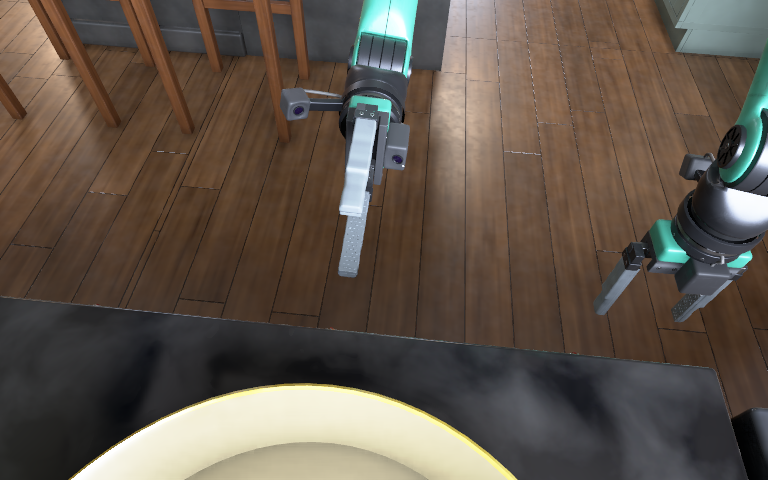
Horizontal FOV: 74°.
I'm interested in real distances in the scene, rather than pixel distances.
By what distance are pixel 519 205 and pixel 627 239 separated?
32.3cm

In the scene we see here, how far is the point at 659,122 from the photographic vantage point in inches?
71.01

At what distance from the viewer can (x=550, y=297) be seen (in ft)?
4.493

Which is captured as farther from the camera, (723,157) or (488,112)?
(488,112)

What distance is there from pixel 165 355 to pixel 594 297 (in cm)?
128.5

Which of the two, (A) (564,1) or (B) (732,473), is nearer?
(B) (732,473)

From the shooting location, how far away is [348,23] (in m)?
1.828

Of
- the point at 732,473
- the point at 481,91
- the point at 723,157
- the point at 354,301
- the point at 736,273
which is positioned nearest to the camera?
the point at 732,473

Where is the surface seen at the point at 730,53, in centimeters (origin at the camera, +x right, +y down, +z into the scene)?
(139.0, -74.8, 204.7)

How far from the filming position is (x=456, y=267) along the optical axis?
1419mm

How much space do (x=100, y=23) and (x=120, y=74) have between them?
0.218 metres

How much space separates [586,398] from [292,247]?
122.0 centimetres

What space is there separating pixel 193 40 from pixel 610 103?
1.565 m

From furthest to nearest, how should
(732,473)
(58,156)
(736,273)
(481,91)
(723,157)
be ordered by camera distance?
(481,91), (58,156), (736,273), (723,157), (732,473)

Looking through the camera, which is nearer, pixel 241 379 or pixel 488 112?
pixel 241 379

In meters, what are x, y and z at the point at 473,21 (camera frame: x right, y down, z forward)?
(0.378, -0.924, 2.158)

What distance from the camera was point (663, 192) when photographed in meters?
1.606

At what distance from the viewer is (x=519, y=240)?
148.0 cm

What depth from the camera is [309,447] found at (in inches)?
10.29

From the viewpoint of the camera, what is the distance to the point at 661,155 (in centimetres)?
170.5

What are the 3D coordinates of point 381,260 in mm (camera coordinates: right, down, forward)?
(-7, 57, 1426)

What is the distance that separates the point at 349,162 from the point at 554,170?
54.06 inches

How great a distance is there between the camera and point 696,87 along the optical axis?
6.327 ft
